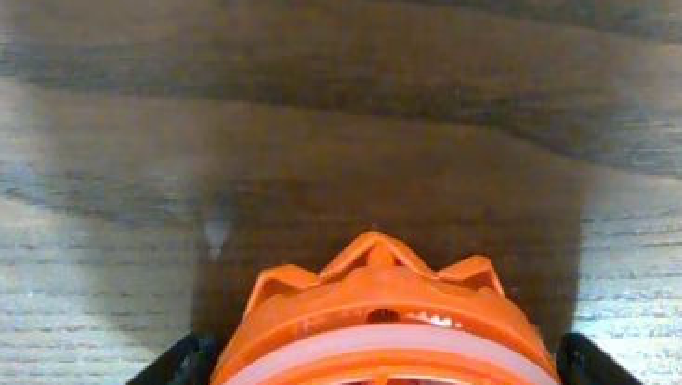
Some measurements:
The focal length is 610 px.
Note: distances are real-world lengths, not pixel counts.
Prompt: How far from the spot at pixel 655,123 is the spot at pixel 82,244?
Response: 8.2 centimeters

Prompt: How far do you reckon the spot at pixel 158,168 is from the spot at pixel 327,224?
Response: 2.4 centimeters

Prompt: depth of the spot at pixel 655,123
Response: 7.9 centimeters

Prompt: Give me the depth of the spot at pixel 82,244.
Response: 9.0 centimeters

Prompt: Say how far the spot at pixel 389,6 is from the spot at pixel 675,276.
Response: 6.2 centimeters

Prompt: Of the two, the spot at pixel 675,276 and the spot at pixel 588,8, which one is farther back?
Response: the spot at pixel 675,276

Prompt: How far off is the spot at pixel 389,6 from whoever took this picture?
Response: 7.1 centimeters

